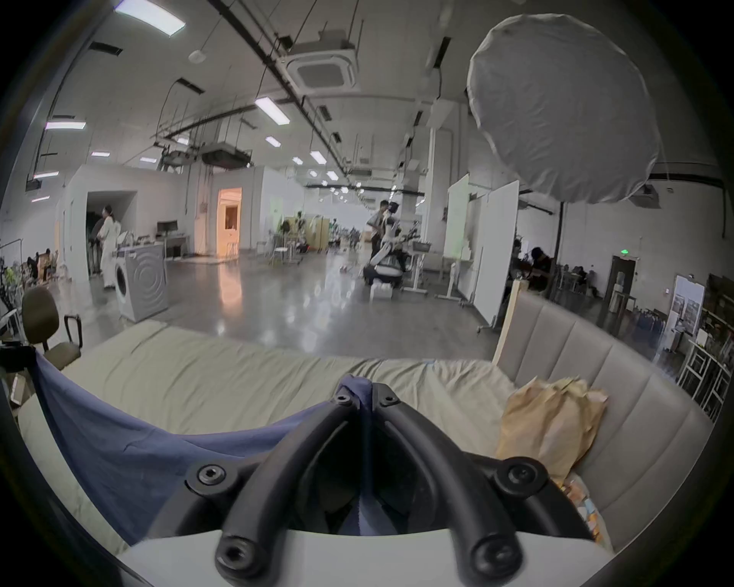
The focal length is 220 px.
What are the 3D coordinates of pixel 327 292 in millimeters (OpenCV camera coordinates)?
(-634, -16, 3453)

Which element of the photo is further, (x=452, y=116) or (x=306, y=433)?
(x=452, y=116)

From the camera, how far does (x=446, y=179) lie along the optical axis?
4.863 m

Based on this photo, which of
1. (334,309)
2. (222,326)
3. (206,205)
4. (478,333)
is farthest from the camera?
(206,205)

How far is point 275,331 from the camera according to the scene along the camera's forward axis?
204.7 cm

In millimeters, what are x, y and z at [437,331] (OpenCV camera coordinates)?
(789, 416, 2325)

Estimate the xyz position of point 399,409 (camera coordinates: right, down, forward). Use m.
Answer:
(0.013, 0.046, 0.078)

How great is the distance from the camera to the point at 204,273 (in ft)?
12.938

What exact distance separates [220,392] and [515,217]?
8.936 ft

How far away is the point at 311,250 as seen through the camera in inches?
264.21

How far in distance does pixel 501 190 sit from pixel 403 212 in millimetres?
4348

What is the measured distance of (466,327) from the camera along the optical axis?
2.454 metres

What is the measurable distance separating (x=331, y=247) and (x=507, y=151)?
632.0 cm

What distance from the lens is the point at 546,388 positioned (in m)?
0.364

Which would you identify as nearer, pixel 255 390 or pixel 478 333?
pixel 255 390

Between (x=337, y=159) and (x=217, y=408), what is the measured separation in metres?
7.721

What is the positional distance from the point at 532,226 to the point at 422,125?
525.2 cm

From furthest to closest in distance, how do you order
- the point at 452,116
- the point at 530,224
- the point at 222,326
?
1. the point at 530,224
2. the point at 452,116
3. the point at 222,326

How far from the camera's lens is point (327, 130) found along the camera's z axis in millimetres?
5580

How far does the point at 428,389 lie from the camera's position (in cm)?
69.9

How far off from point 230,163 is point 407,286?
6.338 m

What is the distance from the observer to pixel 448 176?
190.61 inches

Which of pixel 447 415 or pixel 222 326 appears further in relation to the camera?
pixel 222 326
